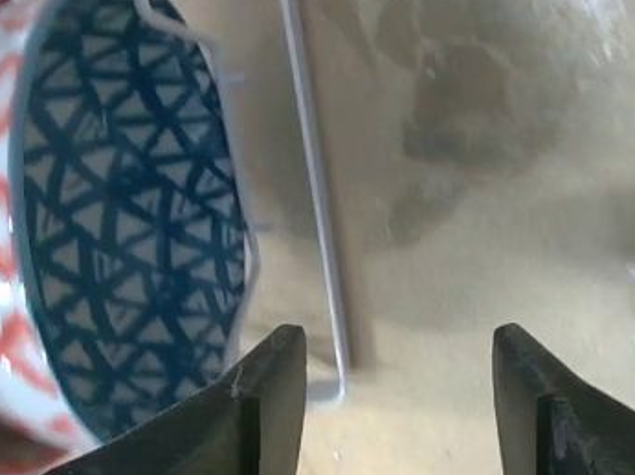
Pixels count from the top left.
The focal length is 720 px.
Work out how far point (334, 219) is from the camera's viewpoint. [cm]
About 22.2 centimetres.
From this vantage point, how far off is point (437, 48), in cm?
About 17.0 centimetres.
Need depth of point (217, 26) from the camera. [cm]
About 23.4 centimetres.
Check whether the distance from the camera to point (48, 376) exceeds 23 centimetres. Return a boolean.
False
